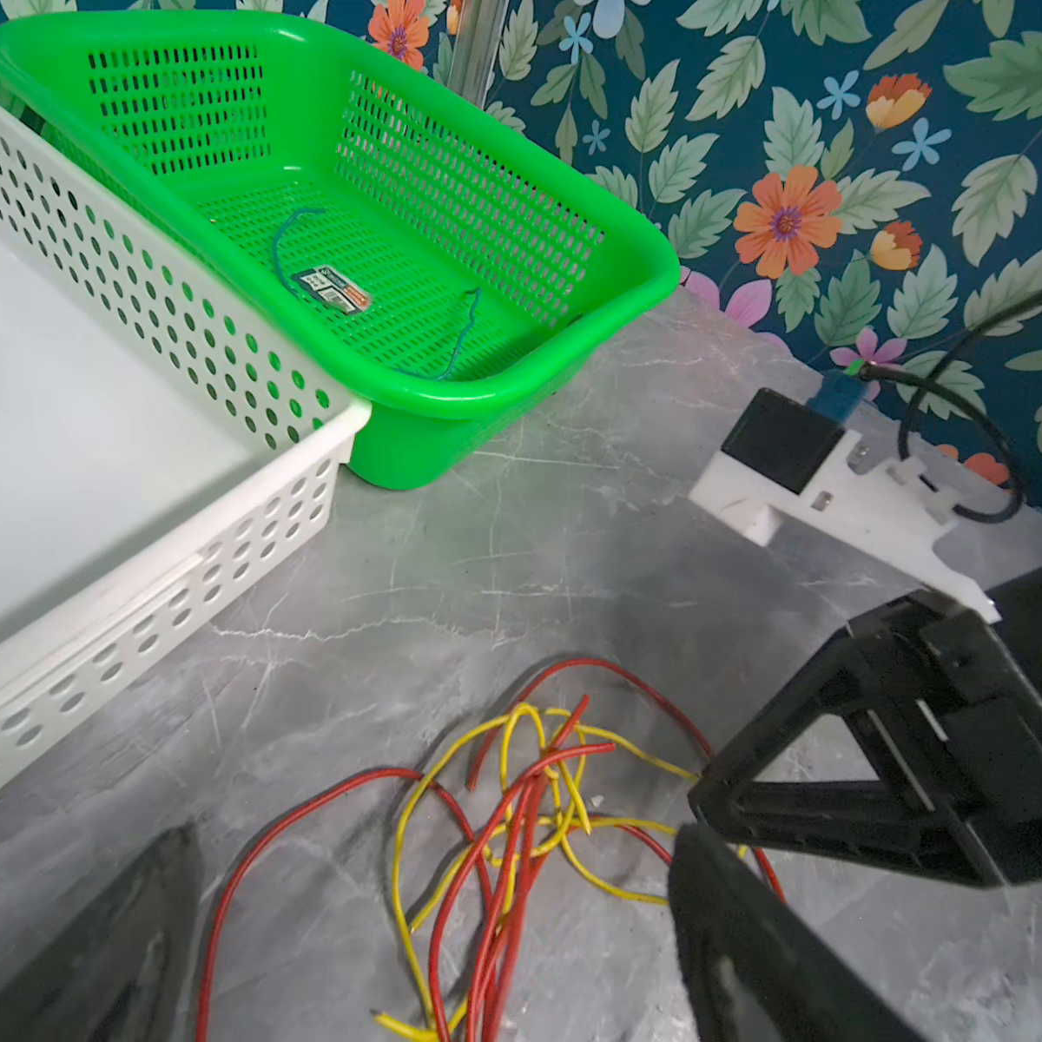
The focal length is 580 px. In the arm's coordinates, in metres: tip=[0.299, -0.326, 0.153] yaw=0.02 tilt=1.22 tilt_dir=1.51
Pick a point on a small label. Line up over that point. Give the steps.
Small label: at (327, 284)
Spot straight below the gripper: (361, 977)
Offset right in the picture ≈ -0.064 m
Offset up in the picture ≈ 0.380 m
Picture right, in the arm's axes = (cos(yaw), sin(yaw)) = (cos(0.02), sin(0.02)) = (1.000, 0.020)
Picture up, in the arm's axes = (-sin(yaw), cos(yaw)) = (-0.020, 1.000)
Move = offset right × picture right + offset up × picture up = -0.064 × (1.000, 0.020) + 0.380 × (-0.020, 1.000) = (-0.072, 0.379) m
Goal = tip + move = (0.299, -0.326) + (-0.072, 0.379) = (0.227, 0.053) m
Distance to move = √((-0.072)² + 0.379²) = 0.386 m
Lined up before the move (within 0.02 m)? 0.386 ≥ 0.02, so no
